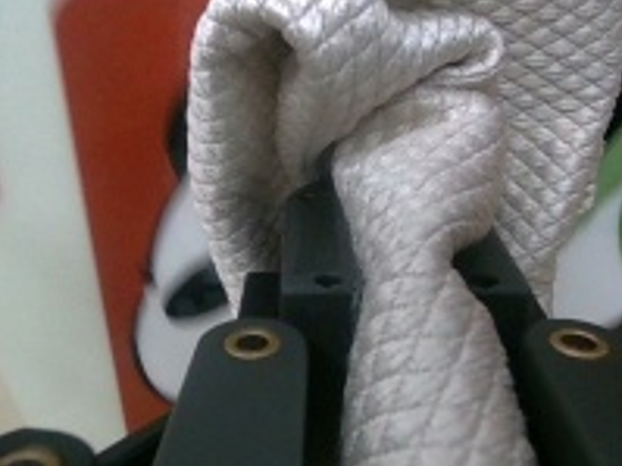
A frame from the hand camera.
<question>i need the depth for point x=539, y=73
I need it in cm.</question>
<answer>Around 9.4 cm</answer>
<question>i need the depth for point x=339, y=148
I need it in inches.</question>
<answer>Around 3.8 in</answer>
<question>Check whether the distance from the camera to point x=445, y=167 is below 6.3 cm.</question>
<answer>No</answer>
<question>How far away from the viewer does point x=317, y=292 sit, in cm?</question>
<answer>Around 8.0 cm</answer>
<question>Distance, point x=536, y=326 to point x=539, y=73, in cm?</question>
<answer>Around 3.8 cm</answer>
